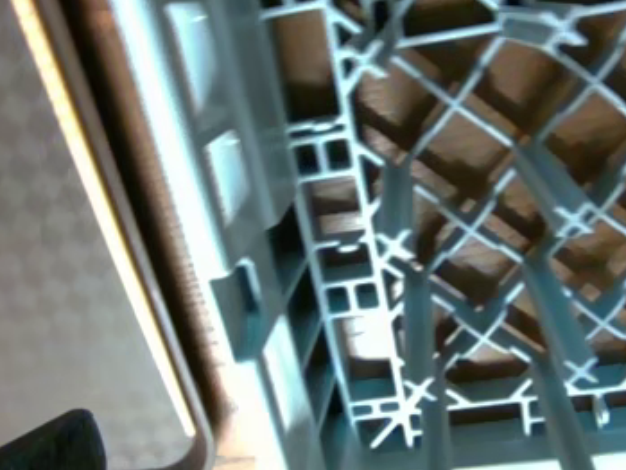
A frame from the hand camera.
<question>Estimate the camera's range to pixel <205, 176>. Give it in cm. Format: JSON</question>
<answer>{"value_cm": 17.3}</answer>
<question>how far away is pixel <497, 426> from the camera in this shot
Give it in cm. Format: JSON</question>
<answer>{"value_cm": 29.5}</answer>
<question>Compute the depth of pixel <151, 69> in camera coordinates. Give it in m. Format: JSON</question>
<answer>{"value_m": 0.159}</answer>
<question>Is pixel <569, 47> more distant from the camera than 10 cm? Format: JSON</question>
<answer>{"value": true}</answer>
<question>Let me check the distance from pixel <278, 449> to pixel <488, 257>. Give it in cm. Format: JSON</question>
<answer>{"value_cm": 13.1}</answer>
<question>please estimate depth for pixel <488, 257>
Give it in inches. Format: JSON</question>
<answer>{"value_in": 10.5}</answer>
